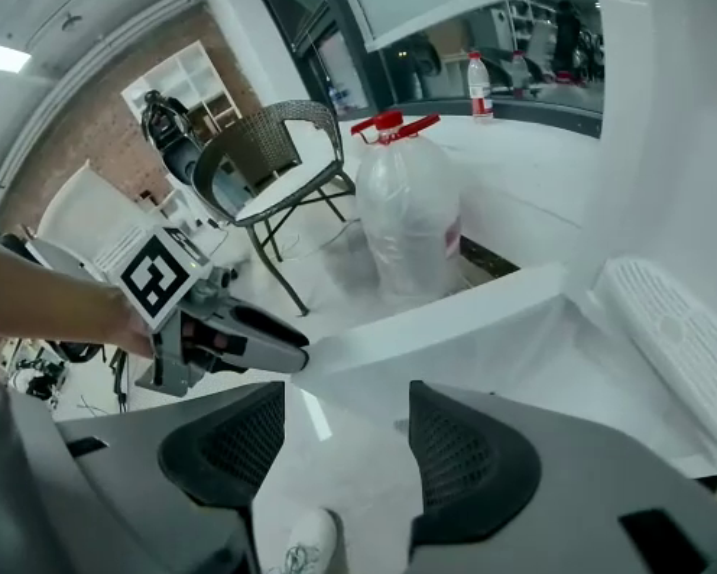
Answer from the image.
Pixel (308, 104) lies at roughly 654 millimetres from the camera.
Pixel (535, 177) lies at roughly 381 millimetres from the camera.
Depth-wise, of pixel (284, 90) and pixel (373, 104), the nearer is pixel (373, 104).
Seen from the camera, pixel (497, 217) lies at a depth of 507 millimetres.
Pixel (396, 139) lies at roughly 396 millimetres from the camera.
